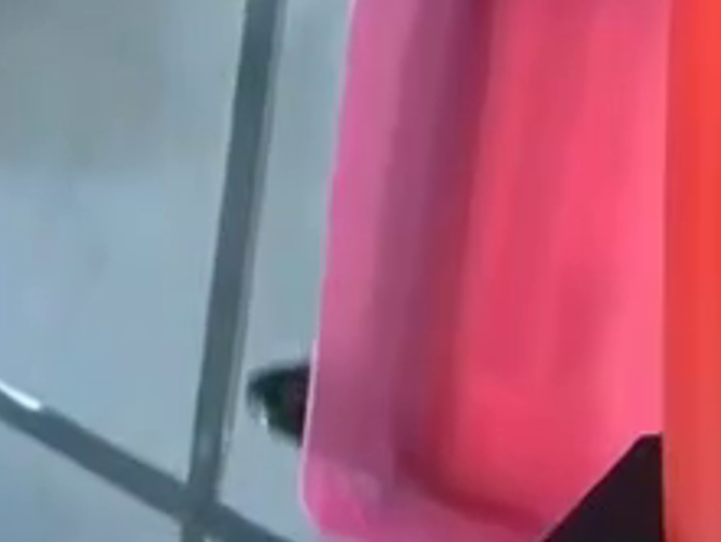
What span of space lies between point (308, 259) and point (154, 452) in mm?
518

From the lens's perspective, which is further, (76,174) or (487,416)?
(76,174)

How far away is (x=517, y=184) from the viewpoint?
40.1cm

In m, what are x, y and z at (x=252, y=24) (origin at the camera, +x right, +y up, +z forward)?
(-0.161, 0.396, 1.816)

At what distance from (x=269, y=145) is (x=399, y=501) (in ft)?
4.659

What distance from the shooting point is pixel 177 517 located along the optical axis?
197.9cm

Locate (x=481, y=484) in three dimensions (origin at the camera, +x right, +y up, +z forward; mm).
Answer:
(47, -83, 413)

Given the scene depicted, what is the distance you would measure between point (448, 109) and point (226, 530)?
1579 millimetres

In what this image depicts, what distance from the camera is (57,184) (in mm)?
2207

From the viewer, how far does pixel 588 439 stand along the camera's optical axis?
0.384m

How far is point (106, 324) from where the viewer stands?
2106 millimetres

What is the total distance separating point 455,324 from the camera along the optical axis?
42.6 centimetres

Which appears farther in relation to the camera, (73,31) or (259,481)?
(73,31)

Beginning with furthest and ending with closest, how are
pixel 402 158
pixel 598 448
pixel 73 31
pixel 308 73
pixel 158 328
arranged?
pixel 73 31
pixel 158 328
pixel 308 73
pixel 402 158
pixel 598 448

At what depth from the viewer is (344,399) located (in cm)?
41.9

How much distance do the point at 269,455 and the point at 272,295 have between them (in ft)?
0.857

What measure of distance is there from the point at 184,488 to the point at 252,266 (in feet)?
1.412

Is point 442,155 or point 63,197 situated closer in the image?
point 442,155

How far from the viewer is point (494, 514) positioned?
40.2cm

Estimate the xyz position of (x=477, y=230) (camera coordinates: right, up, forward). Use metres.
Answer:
(0.046, 0.016, 0.416)

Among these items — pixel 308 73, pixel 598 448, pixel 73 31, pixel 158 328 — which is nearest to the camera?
pixel 598 448

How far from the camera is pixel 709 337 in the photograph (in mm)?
73

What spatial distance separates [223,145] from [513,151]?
1503 mm
